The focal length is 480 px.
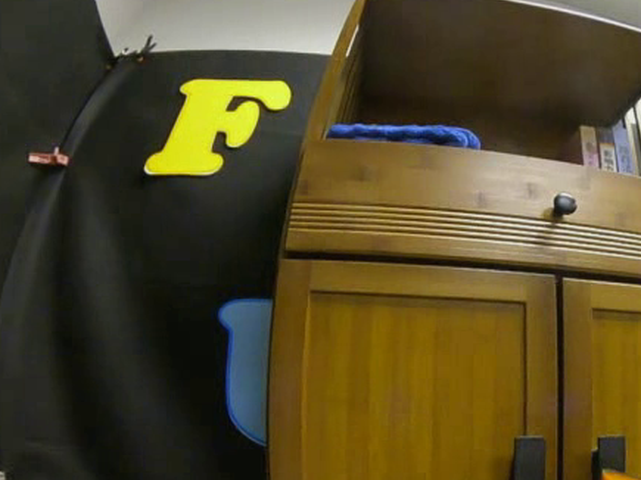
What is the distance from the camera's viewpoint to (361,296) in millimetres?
318

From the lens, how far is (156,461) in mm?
640

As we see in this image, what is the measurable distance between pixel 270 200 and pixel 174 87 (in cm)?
40.3

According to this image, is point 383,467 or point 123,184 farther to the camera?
point 123,184

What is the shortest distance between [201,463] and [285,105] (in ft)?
2.16

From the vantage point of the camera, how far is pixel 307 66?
84.9 centimetres

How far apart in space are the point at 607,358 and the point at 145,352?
653 mm

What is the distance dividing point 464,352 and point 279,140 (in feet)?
1.89

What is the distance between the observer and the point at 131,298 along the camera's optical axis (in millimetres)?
737

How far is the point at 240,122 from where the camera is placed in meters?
0.81

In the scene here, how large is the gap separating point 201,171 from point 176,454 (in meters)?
0.50

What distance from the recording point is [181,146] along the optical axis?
2.691 feet

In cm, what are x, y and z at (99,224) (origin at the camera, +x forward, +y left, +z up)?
(79.8, 40.9, 5.5)

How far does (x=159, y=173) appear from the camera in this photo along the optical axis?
0.81 meters

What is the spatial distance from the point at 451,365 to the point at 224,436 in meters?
0.46

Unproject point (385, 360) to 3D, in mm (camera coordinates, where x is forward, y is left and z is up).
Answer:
(300, -41, -90)

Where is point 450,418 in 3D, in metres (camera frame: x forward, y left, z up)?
(0.279, -0.082, -0.133)

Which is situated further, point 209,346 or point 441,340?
point 209,346

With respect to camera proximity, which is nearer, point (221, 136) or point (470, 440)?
point (470, 440)

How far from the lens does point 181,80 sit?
892 millimetres

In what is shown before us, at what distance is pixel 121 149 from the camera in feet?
2.80
